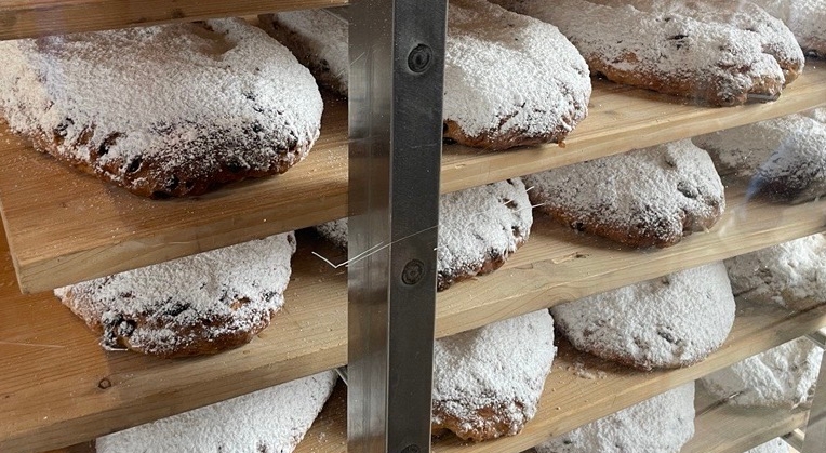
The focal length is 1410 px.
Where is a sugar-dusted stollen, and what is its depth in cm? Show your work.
Pixel: (188, 300)
Edges: (80, 317), (288, 278)
Span in pixels = √((288 − 80)² + (317 − 278)²) = 212 px
Real span ≈ 16.0 cm
Distance from the camera = focal length × real span ÷ span in pixels = 1410 × 16.0 ÷ 212 = 106.4 cm
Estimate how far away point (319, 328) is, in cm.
111.1
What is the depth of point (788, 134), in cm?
131.8
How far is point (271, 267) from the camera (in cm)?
111.1
